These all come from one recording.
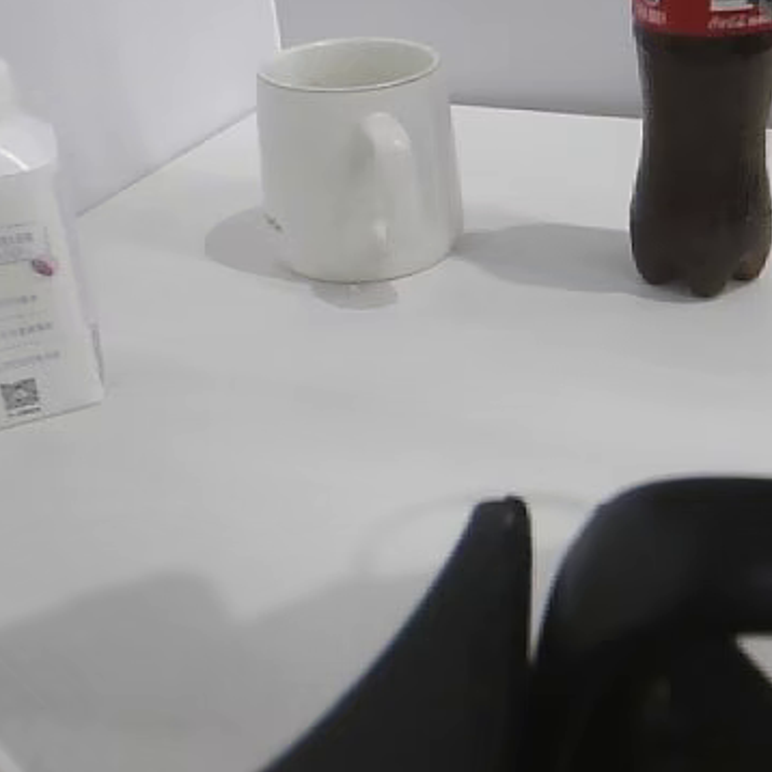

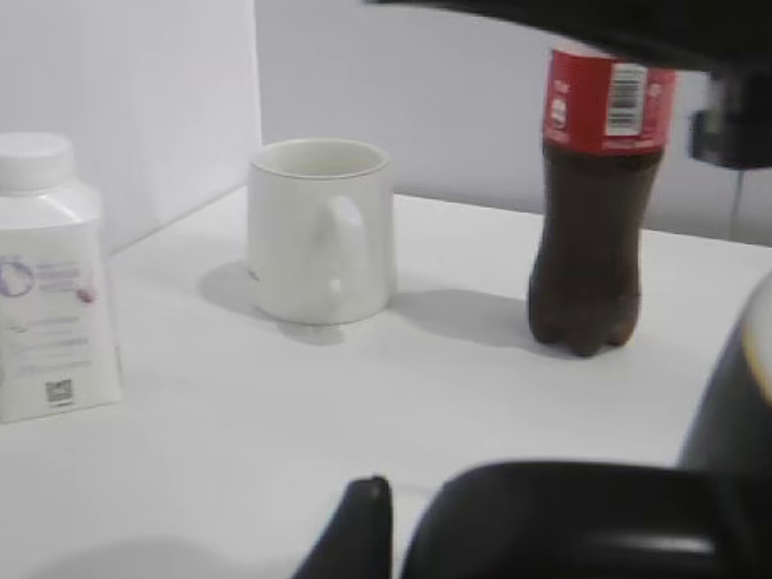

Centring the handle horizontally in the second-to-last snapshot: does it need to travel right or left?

left

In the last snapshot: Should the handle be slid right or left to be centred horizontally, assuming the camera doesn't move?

left

